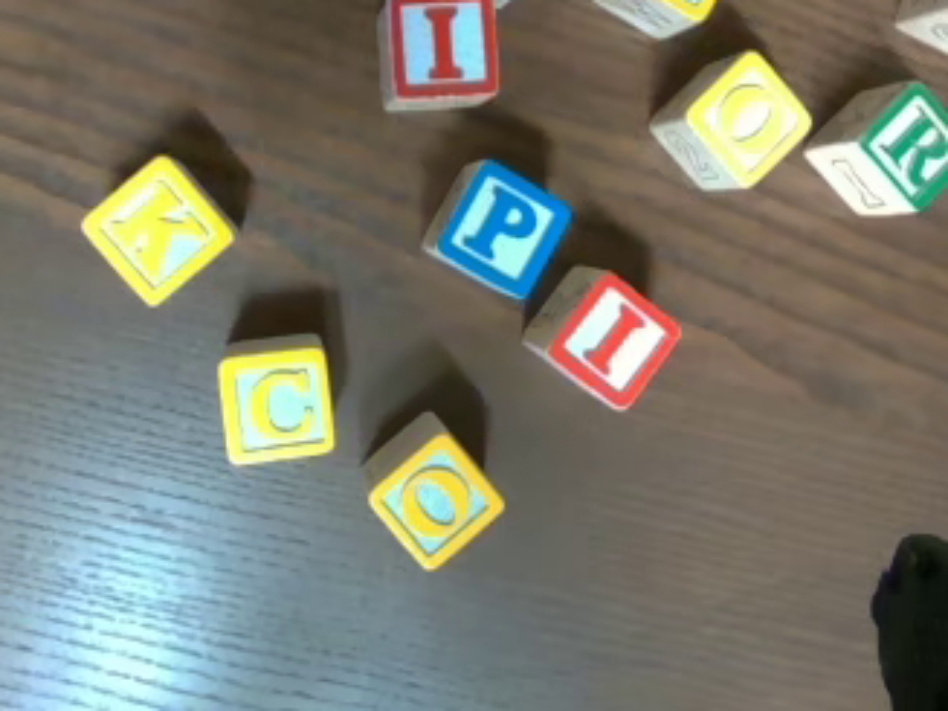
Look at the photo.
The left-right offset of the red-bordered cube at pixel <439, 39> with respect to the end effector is 0.3 in to the right.
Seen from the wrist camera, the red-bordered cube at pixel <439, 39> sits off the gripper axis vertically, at 0.5 in up.
